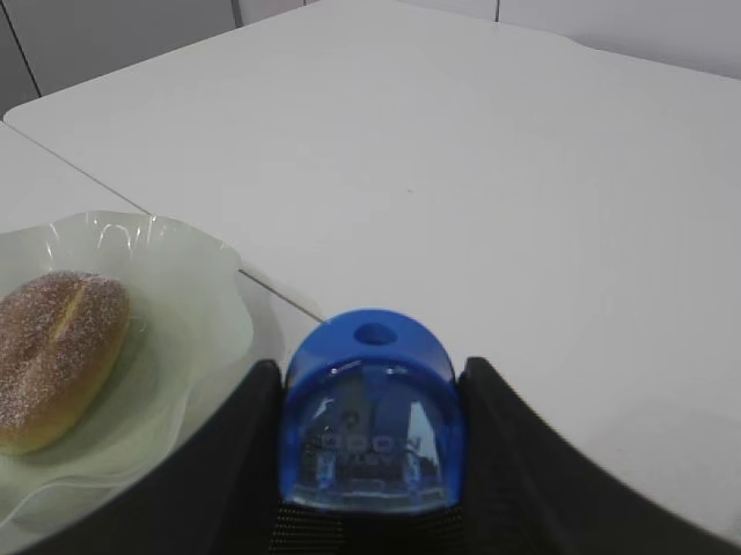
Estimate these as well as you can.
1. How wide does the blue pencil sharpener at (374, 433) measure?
1.3 inches wide.
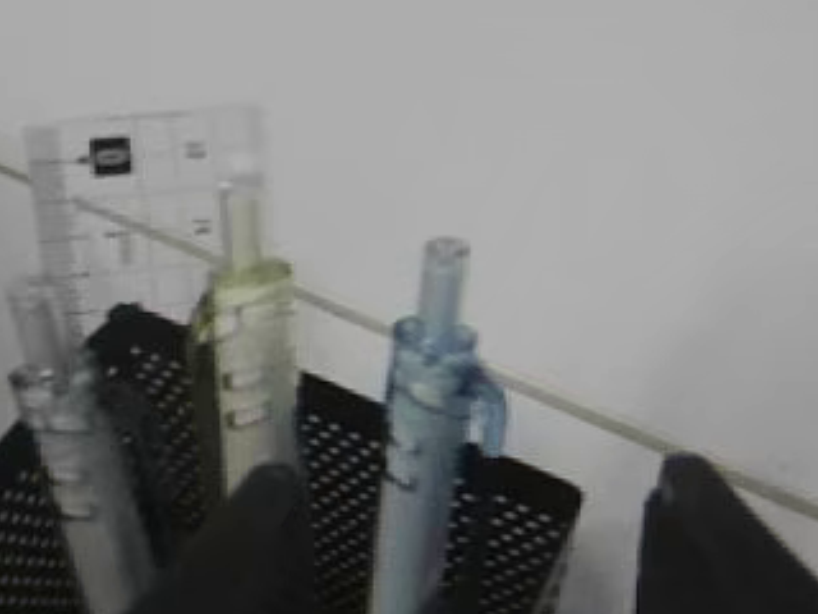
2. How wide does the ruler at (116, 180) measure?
0.9 inches wide.
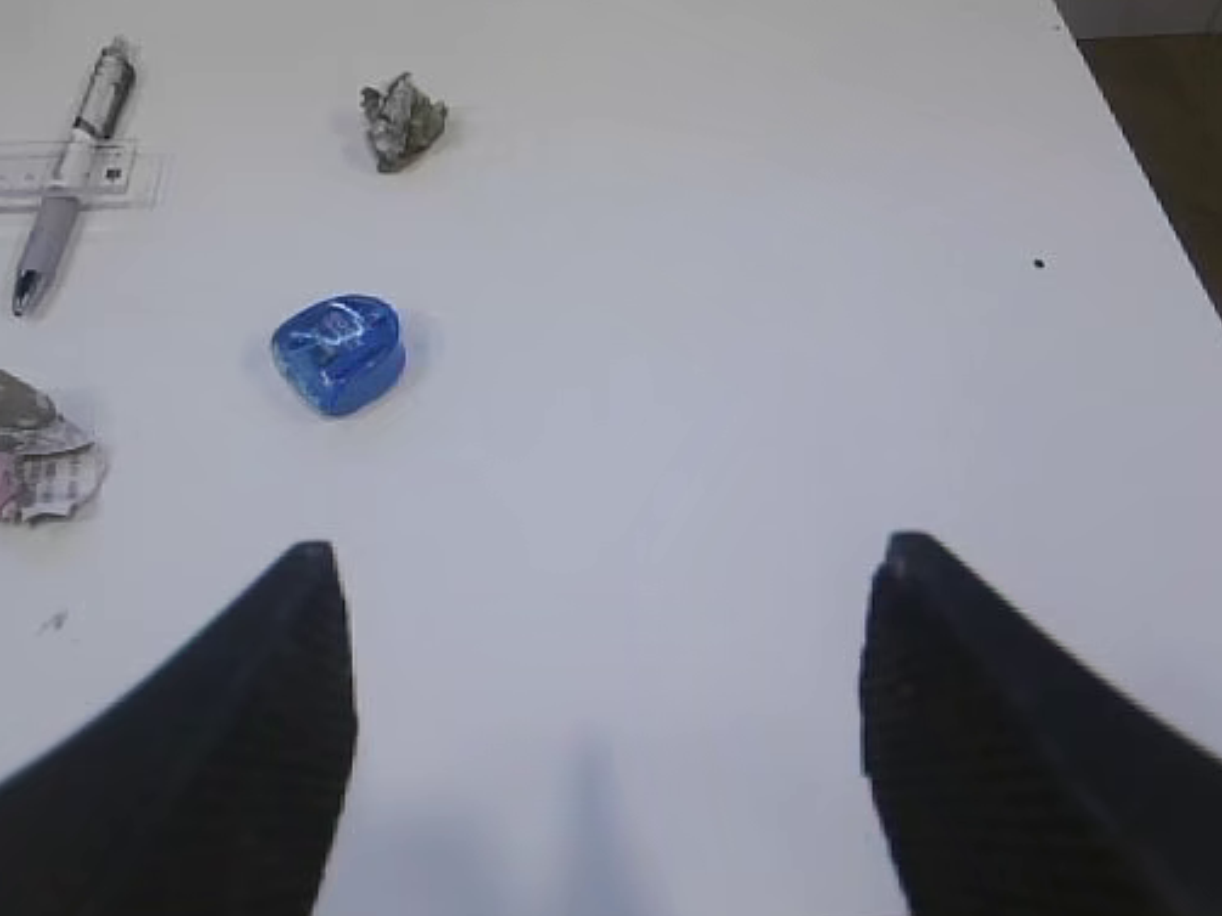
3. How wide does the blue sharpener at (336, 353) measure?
1.5 inches wide.
